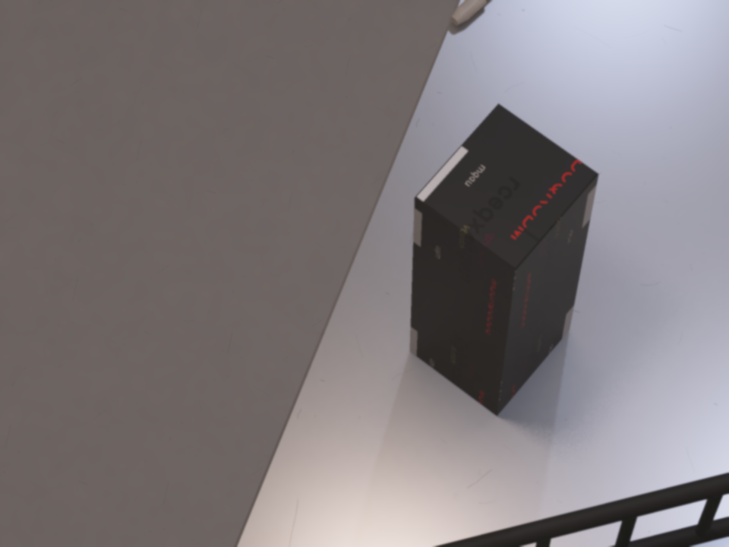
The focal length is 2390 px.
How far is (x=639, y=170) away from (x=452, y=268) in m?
0.233

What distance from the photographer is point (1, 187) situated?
2.317 m

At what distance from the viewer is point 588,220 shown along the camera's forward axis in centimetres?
124.3

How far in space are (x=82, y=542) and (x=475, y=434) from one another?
2.918 ft

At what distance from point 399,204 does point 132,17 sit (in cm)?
103.5

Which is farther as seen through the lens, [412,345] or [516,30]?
[516,30]

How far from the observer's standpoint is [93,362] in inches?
88.27

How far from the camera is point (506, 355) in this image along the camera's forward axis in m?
1.277

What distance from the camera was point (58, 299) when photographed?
2269mm

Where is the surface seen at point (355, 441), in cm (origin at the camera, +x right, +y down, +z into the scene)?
(-0.5, 9.5, 135.3)

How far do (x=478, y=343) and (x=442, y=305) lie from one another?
2.9cm

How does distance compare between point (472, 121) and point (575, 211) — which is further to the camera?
point (472, 121)

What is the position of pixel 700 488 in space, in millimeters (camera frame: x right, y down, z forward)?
(174, 111, 1241)

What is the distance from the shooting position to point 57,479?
2195 millimetres

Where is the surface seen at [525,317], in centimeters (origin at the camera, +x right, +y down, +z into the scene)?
(8.5, 2.3, 126.1)

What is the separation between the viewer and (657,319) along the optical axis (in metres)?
1.383

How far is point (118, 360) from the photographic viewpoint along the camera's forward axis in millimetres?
2243

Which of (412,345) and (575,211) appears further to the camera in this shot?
(412,345)

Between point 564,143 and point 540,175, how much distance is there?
239mm

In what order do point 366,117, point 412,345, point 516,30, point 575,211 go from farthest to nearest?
1. point 366,117
2. point 516,30
3. point 412,345
4. point 575,211

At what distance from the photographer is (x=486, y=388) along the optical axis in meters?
1.334

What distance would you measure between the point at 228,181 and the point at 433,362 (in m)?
0.984

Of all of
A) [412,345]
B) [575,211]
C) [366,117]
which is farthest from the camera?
[366,117]
